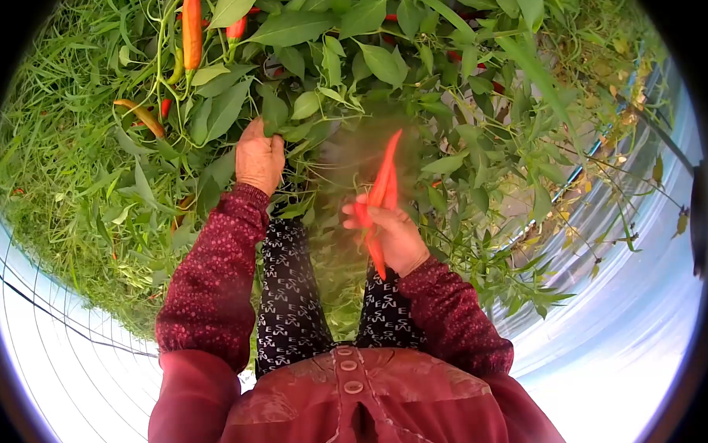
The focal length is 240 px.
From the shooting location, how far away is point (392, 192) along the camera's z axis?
1.085 feet

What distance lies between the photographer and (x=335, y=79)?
9.31 inches

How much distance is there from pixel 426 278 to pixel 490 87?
314mm

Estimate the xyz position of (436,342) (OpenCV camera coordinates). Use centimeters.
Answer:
(12.5, 18.2, 31.2)

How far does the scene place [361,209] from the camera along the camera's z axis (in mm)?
347

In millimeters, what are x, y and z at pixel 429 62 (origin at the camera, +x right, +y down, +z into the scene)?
(109, -223, 269)

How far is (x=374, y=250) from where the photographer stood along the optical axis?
1.202ft

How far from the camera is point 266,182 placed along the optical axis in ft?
0.977

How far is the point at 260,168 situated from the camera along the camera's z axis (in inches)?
11.19

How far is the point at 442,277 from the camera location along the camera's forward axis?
322 mm

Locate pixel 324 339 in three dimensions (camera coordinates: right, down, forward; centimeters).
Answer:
(-6.1, 24.8, 45.5)

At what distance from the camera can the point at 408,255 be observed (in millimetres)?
328

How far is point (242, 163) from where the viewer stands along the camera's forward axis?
0.288m

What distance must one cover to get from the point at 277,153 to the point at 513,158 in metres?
0.389

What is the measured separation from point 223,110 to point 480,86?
14.14 inches
